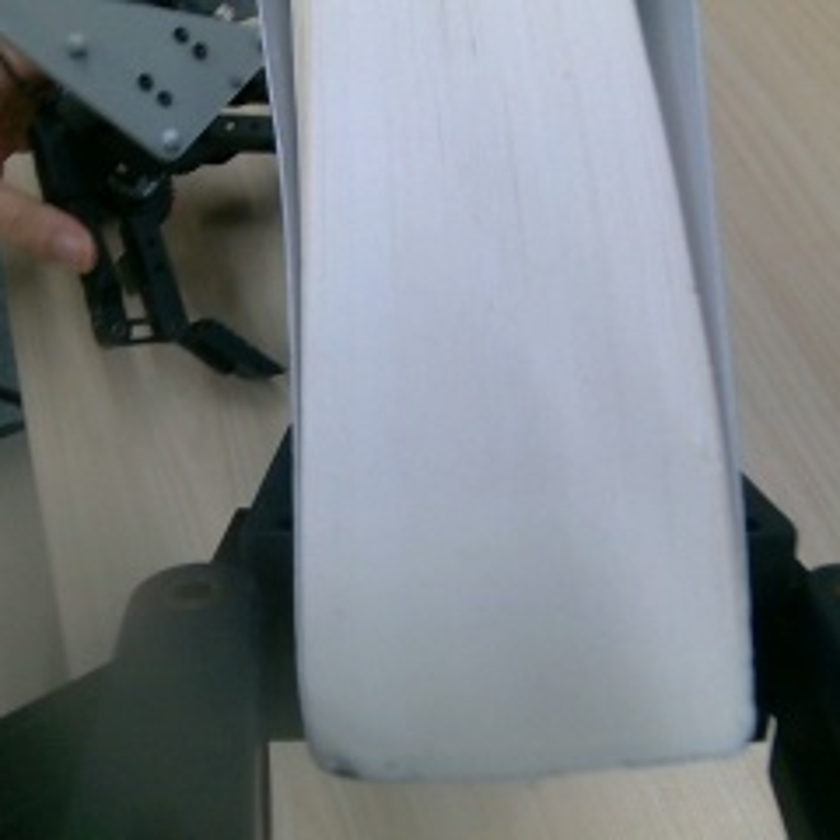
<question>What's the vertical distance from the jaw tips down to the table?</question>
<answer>186mm</answer>
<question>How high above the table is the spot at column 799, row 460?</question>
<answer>0mm</answer>
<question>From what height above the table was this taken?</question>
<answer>293mm</answer>
